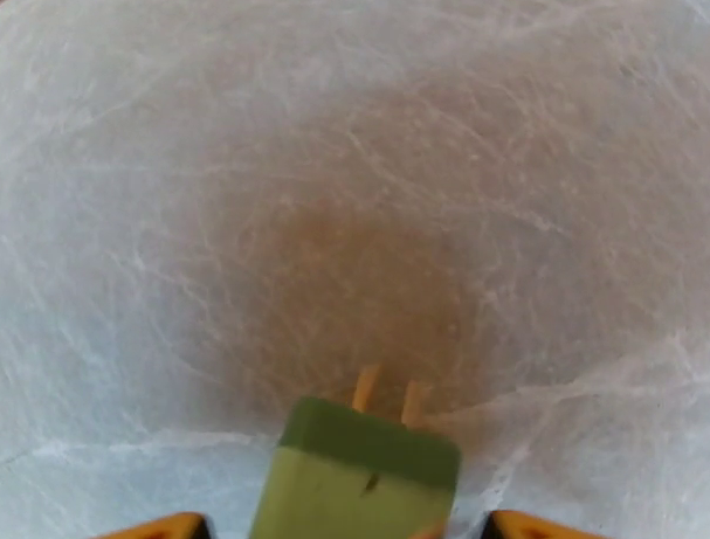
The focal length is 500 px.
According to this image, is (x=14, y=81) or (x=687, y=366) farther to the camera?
(x=14, y=81)

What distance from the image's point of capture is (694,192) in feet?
0.414

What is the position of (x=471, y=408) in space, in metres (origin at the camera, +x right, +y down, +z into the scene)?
(0.031, 0.037, 0.126)

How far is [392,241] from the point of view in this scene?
136mm

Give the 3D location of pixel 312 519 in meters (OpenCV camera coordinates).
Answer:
(-0.009, 0.053, 0.095)

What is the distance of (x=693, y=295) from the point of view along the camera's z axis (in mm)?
122

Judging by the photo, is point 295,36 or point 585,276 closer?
point 585,276

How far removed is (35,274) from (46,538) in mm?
100

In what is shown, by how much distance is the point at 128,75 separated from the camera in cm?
15.7

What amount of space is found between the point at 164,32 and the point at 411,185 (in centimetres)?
11.0

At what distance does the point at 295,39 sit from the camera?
15.0 centimetres

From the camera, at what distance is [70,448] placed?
13.8 cm

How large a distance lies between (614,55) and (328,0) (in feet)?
0.327

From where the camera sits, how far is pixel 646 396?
0.120 metres

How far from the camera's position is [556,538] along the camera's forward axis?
73 millimetres

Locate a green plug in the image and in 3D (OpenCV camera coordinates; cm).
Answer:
(352, 502), at (0.0, 4.9, 9.7)

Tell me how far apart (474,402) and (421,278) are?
3.6cm
